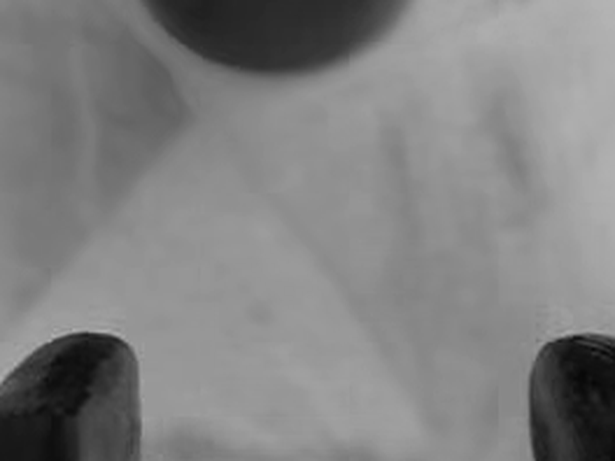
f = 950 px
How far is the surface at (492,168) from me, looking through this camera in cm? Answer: 71.0
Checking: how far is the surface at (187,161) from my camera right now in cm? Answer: 69.3
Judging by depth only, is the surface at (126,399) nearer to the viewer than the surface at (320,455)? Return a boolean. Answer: True
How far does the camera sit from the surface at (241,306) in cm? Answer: 67.3
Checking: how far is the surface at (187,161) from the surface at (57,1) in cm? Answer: 16.3
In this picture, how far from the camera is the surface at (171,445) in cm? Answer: 64.6
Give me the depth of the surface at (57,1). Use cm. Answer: 71.6
